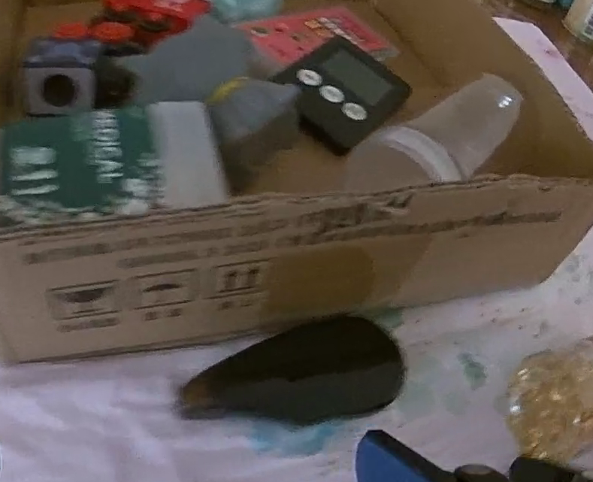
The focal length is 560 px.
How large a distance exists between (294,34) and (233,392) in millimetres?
205

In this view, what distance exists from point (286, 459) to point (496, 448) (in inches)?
3.49

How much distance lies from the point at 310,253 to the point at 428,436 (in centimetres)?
9.0

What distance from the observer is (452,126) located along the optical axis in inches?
8.48

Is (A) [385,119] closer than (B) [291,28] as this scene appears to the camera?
Yes

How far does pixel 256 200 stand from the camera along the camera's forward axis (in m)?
0.148

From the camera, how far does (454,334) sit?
232 millimetres

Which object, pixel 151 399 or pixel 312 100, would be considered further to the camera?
pixel 312 100

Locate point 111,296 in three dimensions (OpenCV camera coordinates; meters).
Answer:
(-0.054, 0.016, 0.157)

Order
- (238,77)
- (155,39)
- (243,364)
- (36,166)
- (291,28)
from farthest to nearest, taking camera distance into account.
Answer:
(291,28) > (155,39) > (238,77) > (243,364) > (36,166)

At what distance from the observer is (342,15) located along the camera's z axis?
0.327m

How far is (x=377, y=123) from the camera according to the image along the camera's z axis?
266mm

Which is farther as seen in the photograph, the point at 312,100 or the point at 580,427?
the point at 312,100

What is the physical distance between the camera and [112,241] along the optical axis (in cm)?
13.6

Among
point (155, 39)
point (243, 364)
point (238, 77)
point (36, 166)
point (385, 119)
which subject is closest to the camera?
point (36, 166)

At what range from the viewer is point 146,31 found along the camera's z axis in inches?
9.83

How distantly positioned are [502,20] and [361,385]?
38.7 centimetres

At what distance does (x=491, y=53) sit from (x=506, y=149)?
5.1 cm

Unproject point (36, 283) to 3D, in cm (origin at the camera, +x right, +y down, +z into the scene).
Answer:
(-7.0, 1.1, 14.0)

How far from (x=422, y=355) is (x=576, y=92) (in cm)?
30.8

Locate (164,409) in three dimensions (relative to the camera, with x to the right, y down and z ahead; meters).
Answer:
(-0.045, 0.058, 0.183)

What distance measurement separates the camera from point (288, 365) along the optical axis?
0.636 feet

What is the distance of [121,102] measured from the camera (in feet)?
0.774
